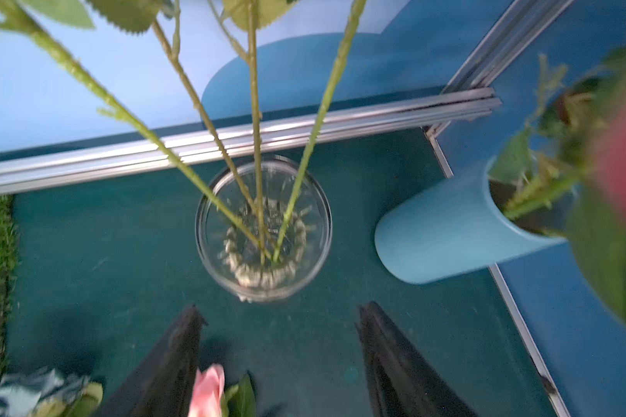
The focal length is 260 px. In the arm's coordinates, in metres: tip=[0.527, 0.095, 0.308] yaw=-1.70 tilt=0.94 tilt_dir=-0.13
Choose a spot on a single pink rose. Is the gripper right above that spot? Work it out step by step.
Single pink rose: at (210, 394)
Spot straight below the gripper: (278, 323)
Gap right in the image ≈ -0.078 m
Gap up in the image ≈ -0.068 m
Image right, in the arm's axes = (cos(yaw), sin(yaw)) = (cos(-1.70), sin(-1.70)) = (-0.129, -0.992)
Image up, in the arm's axes = (-sin(yaw), cos(yaw)) = (0.992, -0.129)
Move = gap right × image right + gap up × image up = -0.078 × (-0.129, -0.992) + (-0.068) × (0.992, -0.129) = (-0.057, 0.086) m
Target = tip + move = (0.527, 0.095) + (-0.057, 0.086) = (0.470, 0.181) m
Distance to move = √((-0.057)² + 0.086²) = 0.103 m
Lined up (within 0.02 m)? 0.103 ≥ 0.02, so no
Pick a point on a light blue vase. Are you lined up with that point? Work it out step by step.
Light blue vase: at (438, 229)
Spot straight below the gripper: (278, 323)
Gap right in the image ≈ 0.161 m
Gap up in the image ≈ 0.080 m
Image right, in the arm's axes = (cos(yaw), sin(yaw)) = (cos(-1.70), sin(-1.70)) = (-0.129, -0.992)
Image up, in the arm's axes = (-sin(yaw), cos(yaw)) = (0.992, -0.129)
Move = gap right × image right + gap up × image up = 0.161 × (-0.129, -0.992) + 0.080 × (0.992, -0.129) = (0.059, -0.170) m
Target = tip + move = (0.527, 0.095) + (0.059, -0.170) = (0.586, -0.075) m
Distance to move = √(0.059² + (-0.170)²) = 0.180 m
Lined up (within 0.02 m)? 0.180 ≥ 0.02, so no
